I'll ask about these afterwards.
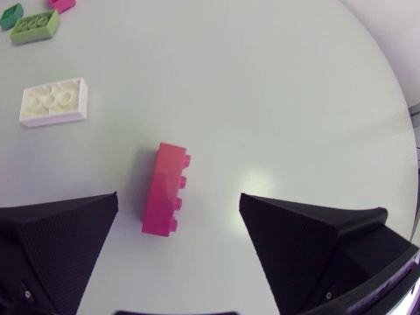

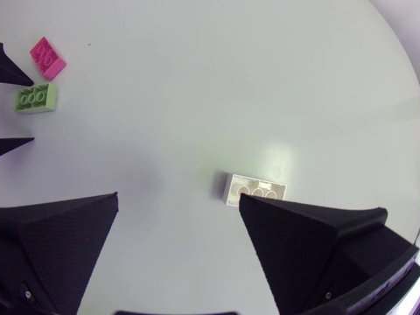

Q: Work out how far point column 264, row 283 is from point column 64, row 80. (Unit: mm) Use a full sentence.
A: Between point column 264, row 283 and point column 64, row 80, the distance is 373 millimetres.
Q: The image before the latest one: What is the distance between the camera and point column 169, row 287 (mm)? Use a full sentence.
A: From the look of it, point column 169, row 287 is 148 millimetres from the camera.
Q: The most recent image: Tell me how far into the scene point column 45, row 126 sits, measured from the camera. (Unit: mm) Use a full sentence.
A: The estimated depth of point column 45, row 126 from the camera is 185 millimetres.
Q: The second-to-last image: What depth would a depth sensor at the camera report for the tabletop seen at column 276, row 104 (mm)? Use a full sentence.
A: The image puts the tabletop seen at column 276, row 104 at a depth of 204 millimetres.
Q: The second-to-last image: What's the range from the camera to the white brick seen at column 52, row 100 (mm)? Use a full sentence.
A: The z-distance from the camera to the white brick seen at column 52, row 100 is 123 millimetres.
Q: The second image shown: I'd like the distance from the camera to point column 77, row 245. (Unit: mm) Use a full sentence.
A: From the lens, point column 77, row 245 is about 61 millimetres away.
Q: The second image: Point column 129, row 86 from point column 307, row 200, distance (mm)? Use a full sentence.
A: Point column 129, row 86 and point column 307, row 200 are 256 millimetres apart.
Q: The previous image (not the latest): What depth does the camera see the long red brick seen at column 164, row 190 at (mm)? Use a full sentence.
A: Seen from the camera, the long red brick seen at column 164, row 190 lies at a depth of 129 millimetres.
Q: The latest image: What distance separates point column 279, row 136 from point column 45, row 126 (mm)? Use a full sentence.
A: Point column 45, row 126 lies at a distance from point column 279, row 136 of about 291 millimetres.
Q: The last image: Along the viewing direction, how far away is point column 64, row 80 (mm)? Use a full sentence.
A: In camera coordinates, point column 64, row 80 has a depth of 189 millimetres.
